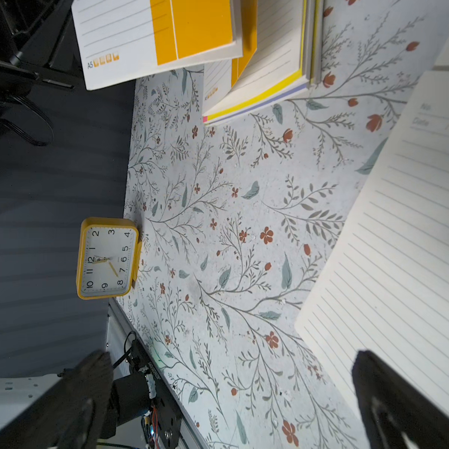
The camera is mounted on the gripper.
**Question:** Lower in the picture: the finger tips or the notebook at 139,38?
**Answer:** the finger tips

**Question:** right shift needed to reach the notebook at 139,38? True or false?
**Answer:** false

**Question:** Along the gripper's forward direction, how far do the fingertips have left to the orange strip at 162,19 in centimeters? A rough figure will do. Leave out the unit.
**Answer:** 15

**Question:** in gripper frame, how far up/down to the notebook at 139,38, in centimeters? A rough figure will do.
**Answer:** 12 up

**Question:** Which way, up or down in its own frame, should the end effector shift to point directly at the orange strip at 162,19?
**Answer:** up

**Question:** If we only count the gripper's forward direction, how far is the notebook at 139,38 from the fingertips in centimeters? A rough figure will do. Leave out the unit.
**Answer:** 16

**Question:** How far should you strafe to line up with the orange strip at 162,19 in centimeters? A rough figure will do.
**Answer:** 5 to the left

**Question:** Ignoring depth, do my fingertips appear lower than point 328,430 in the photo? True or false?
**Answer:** false

